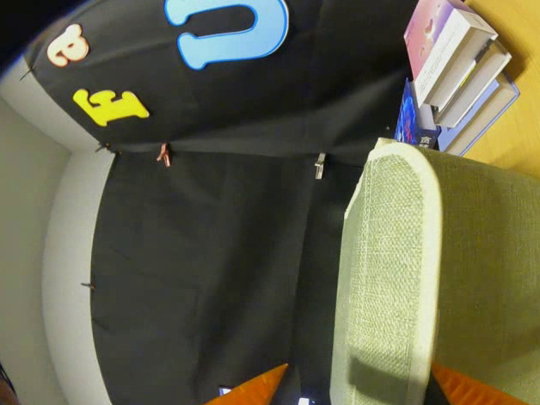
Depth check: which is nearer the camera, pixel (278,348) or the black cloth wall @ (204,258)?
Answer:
pixel (278,348)
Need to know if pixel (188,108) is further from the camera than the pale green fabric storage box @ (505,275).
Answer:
yes
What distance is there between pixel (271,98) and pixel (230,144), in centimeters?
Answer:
33.2 centimeters
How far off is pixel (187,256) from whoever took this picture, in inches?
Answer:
44.1 inches
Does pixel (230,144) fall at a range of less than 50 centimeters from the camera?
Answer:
no
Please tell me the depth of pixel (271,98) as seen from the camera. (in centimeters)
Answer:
87.2 centimeters
